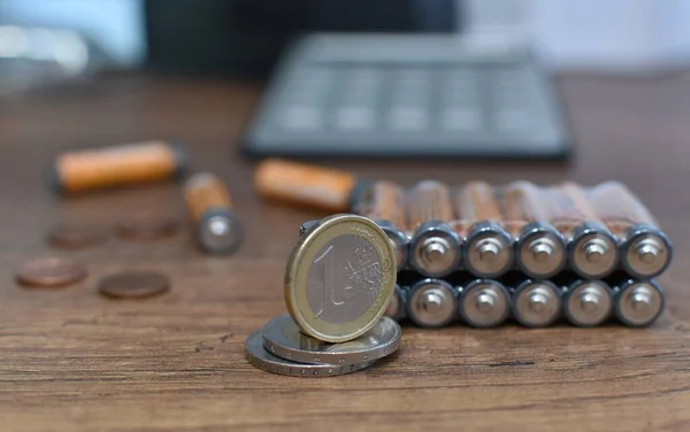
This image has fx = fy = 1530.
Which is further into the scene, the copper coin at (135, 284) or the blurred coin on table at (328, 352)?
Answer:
copper coin
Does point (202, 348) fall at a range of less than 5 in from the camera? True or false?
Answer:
False.
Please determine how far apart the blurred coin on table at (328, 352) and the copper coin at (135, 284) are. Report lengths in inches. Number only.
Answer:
2.6
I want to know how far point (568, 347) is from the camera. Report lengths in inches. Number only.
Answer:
12.0
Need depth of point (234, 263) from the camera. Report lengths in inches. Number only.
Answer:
14.4
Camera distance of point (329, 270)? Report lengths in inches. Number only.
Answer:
11.7
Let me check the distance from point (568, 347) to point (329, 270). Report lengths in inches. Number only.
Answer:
2.0
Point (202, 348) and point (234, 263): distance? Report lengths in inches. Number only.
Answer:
2.4
